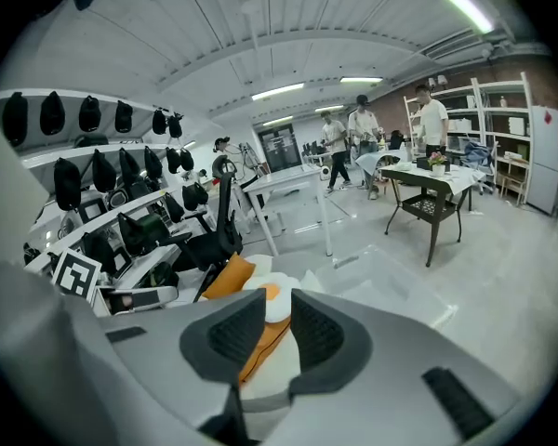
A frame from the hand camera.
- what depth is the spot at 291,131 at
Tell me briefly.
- Roughly 4.94 m.
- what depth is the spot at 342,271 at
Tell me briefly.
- Roughly 0.82 m.
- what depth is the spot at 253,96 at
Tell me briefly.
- Roughly 2.45 m.
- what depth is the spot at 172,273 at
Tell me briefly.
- Roughly 1.17 m.
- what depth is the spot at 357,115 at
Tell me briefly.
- Roughly 1.72 m.
